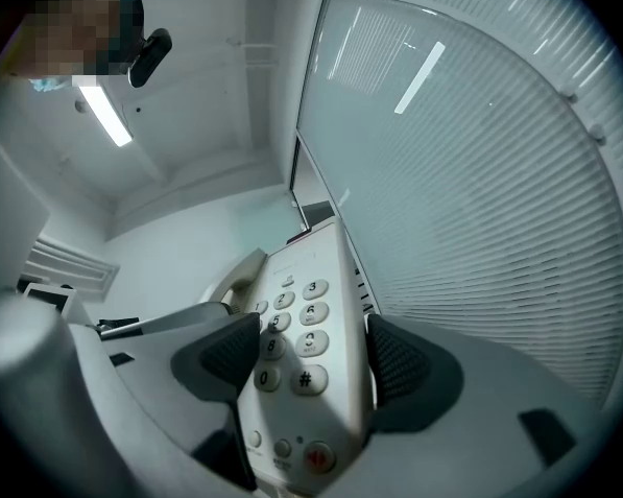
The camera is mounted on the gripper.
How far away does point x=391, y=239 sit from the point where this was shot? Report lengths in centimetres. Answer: 71.9 centimetres
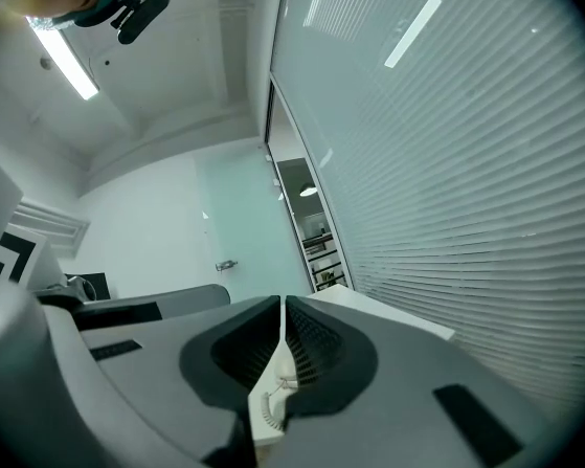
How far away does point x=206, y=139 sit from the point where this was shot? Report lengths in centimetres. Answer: 185.8 centimetres
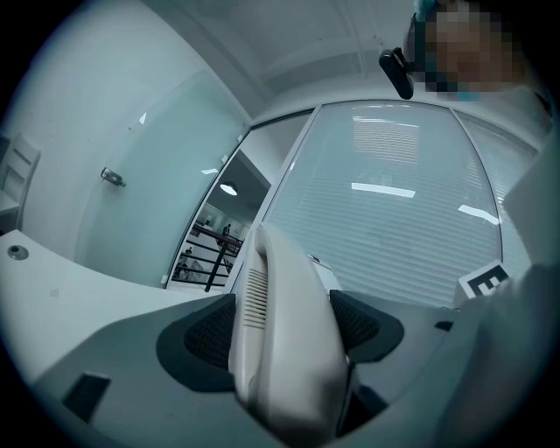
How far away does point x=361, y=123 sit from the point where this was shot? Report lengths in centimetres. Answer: 66.0 centimetres
